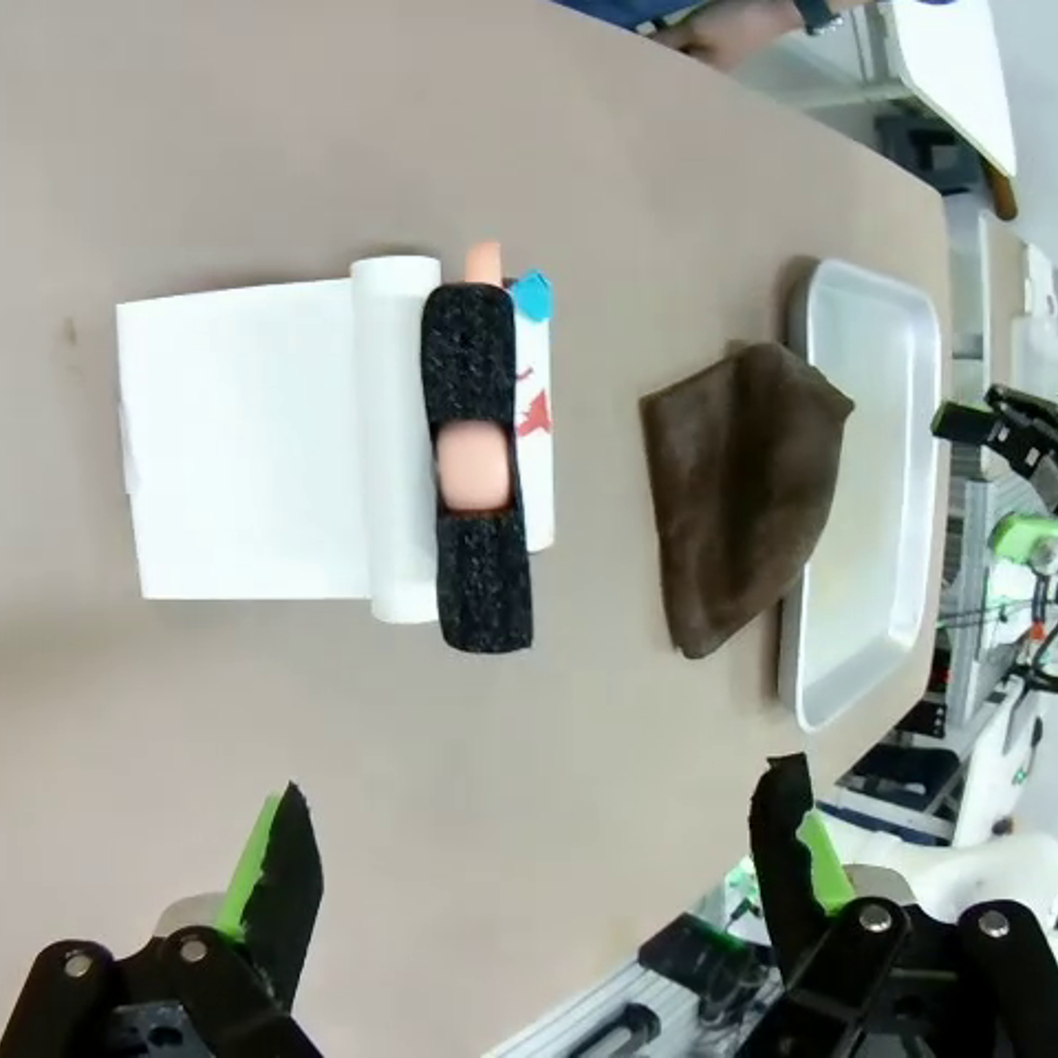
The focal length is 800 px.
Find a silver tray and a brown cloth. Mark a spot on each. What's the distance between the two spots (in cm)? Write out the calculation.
Silver tray: pixel (865, 329), depth ≈ 60.8 cm
Brown cloth: pixel (741, 435), depth ≈ 46.3 cm
Gap across the image ≈ 20.8 cm
Depth gap = 60.8 - 46.3 = 14.5 cm
Total distance = sqrt(gap across the image^2 + depth gap^2) = sqrt(20.8^2 + 14.5^2) = 25.4 cm
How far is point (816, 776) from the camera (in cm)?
67.0
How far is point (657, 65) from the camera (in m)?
0.402
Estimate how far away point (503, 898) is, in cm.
41.3
